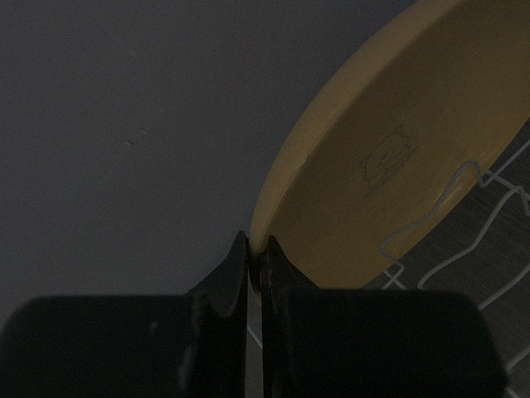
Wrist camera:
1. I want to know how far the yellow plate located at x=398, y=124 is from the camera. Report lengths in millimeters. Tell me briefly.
Roughly 150 millimetres.
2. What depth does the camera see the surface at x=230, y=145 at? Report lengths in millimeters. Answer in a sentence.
Its depth is about 306 millimetres.
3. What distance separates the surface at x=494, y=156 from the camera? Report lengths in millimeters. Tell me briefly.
Roughly 205 millimetres from the viewpoint.
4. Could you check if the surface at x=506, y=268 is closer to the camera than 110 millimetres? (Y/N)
N.
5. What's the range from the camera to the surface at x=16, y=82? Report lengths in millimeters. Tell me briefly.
Somewhere near 179 millimetres.
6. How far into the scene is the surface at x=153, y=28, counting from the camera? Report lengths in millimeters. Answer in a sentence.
It's roughly 202 millimetres from the lens.
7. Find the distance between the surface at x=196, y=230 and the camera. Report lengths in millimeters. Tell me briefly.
Close to 355 millimetres.
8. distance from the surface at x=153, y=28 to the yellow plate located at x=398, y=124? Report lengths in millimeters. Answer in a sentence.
My estimate is 159 millimetres.
